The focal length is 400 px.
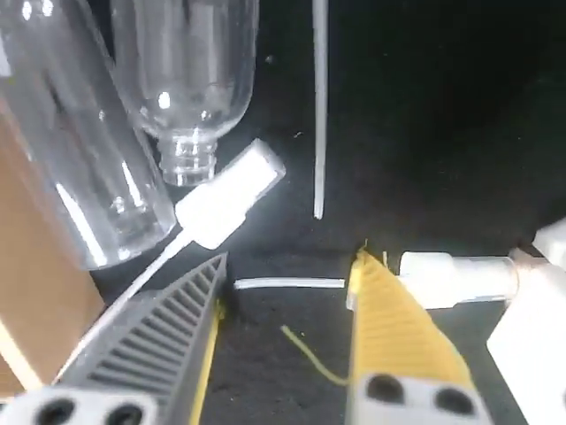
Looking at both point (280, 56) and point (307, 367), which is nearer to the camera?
point (280, 56)

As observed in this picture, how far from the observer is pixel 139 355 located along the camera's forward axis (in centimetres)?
8.7

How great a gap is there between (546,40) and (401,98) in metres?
0.05

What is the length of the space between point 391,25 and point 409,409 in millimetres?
128

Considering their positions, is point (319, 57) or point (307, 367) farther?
point (307, 367)

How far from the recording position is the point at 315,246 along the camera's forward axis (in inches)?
7.34

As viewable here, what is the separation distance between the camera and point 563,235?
6.52 inches

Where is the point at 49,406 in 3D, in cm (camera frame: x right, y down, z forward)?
(-3.8, 3.4, 6.9)

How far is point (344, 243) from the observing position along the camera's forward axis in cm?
18.3

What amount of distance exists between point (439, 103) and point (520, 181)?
46 mm

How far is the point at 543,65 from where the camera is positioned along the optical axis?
14.3cm

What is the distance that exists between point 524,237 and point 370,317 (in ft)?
0.34

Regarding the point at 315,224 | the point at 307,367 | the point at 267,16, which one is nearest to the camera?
the point at 267,16

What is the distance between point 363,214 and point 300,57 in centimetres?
7.1

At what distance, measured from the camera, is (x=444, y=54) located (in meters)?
0.15

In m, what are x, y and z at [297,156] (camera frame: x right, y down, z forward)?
(0.010, -0.022, 0.171)

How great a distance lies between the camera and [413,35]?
0.481 feet

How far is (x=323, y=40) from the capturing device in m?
0.15

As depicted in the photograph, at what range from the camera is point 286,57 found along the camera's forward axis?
0.16 m

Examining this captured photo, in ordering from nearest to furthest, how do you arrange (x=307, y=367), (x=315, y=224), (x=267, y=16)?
(x=267, y=16) → (x=315, y=224) → (x=307, y=367)

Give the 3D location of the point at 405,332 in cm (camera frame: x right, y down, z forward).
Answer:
(3.1, 2.9, 9.6)

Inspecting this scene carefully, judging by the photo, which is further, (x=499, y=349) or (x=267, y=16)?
(x=499, y=349)
